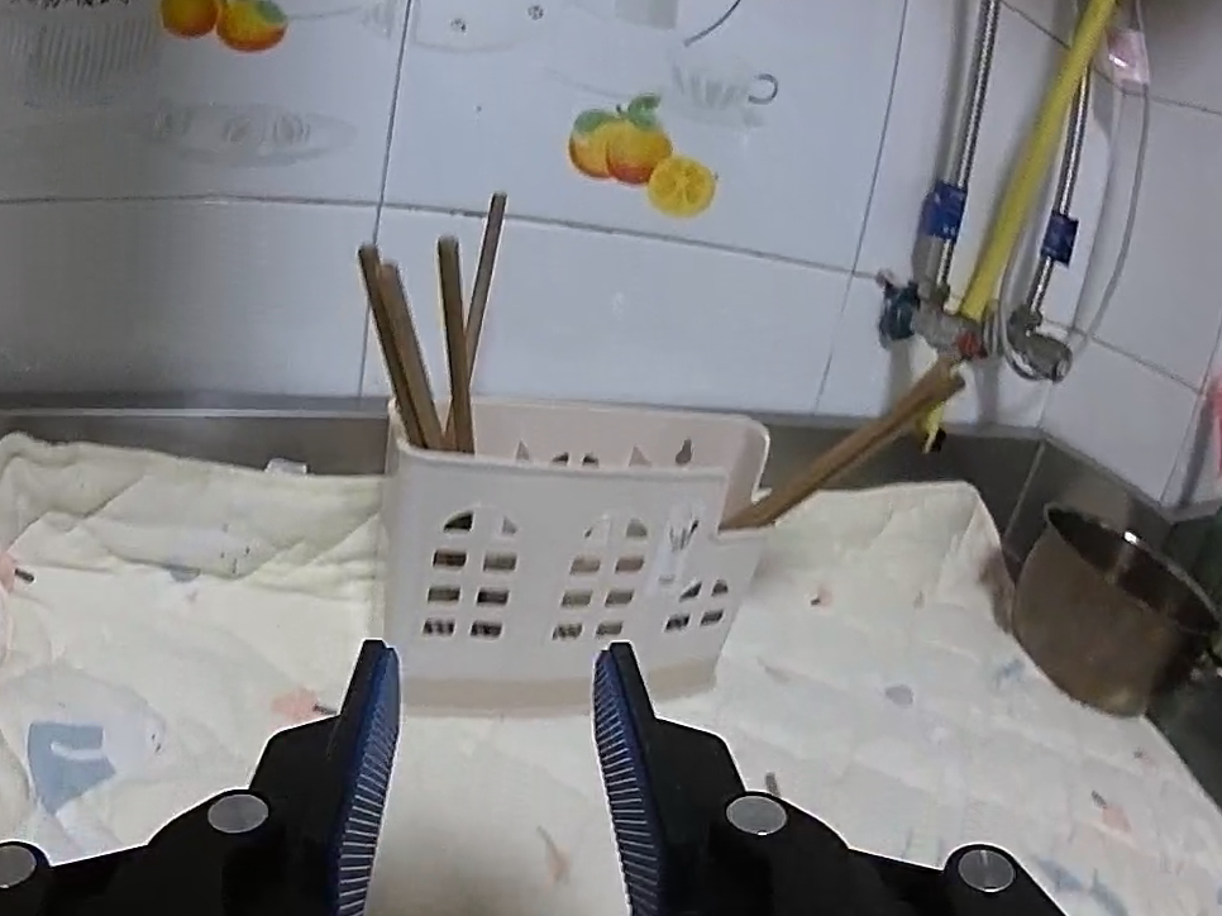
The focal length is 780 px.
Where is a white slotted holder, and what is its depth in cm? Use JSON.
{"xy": [568, 538], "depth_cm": 34.1}
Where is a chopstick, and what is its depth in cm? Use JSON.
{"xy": [941, 378], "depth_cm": 30.5}
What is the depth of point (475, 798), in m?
0.329
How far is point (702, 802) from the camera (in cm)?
8.2
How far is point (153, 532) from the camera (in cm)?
37.9
